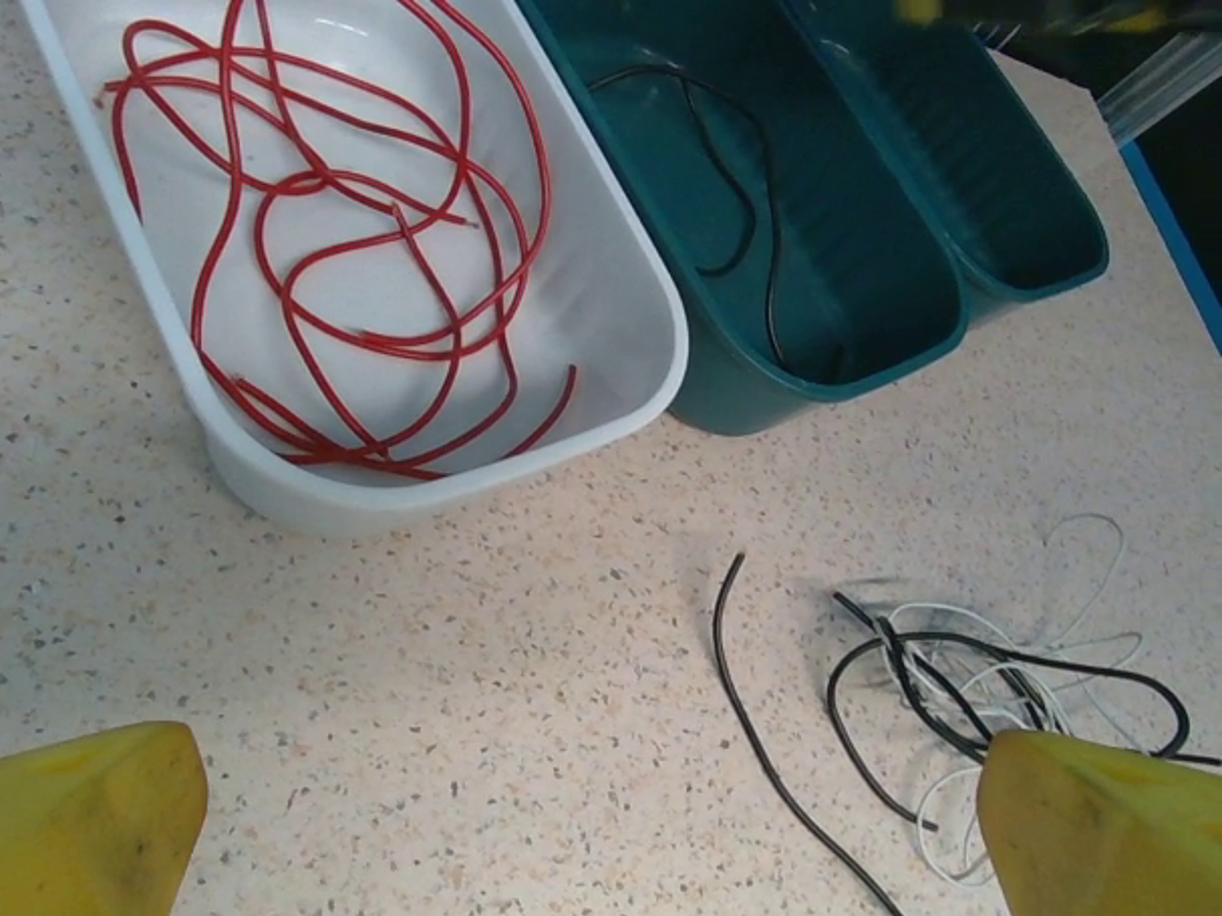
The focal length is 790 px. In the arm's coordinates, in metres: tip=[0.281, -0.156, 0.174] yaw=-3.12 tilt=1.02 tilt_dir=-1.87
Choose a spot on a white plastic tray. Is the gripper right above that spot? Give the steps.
White plastic tray: pixel (602, 311)
Spot straight below the gripper: (333, 827)
Offset right in the image ≈ 0.068 m
Offset up in the image ≈ 0.181 m
Image right, in the arm's axes = (cos(yaw), sin(yaw)) = (cos(-3.12), sin(-3.12)) = (-1.000, -0.022)
Image up, in the arm's axes = (-sin(yaw), cos(yaw)) = (0.022, -1.000)
Move = offset right × image right + offset up × image up = 0.068 × (-1.000, -0.022) + 0.181 × (0.022, -1.000) = (-0.064, -0.182) m
Target = tip + move = (0.281, -0.156) + (-0.064, -0.182) = (0.217, -0.338) m
Length of the move = √((-0.064)² + (-0.182)²) = 0.193 m
Lined up (within 0.02 m)? 0.193 ≥ 0.02, so no
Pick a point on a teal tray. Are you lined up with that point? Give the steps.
Teal tray: pixel (870, 307)
Spot straight below the gripper: (333, 827)
Offset right in the image ≈ 0.223 m
Offset up in the image ≈ 0.244 m
Image right, in the arm's axes = (cos(yaw), sin(yaw)) = (cos(-3.12), sin(-3.12)) = (-1.000, -0.022)
Image up, in the arm's axes = (-sin(yaw), cos(yaw)) = (0.022, -1.000)
Move = offset right × image right + offset up × image up = 0.223 × (-1.000, -0.022) + 0.244 × (0.022, -1.000) = (-0.218, -0.249) m
Target = tip + move = (0.281, -0.156) + (-0.218, -0.249) = (0.063, -0.405) m
Length of the move = √((-0.218)² + (-0.249)²) = 0.331 m
Lined up (within 0.02 m)? 0.331 ≥ 0.02, so no
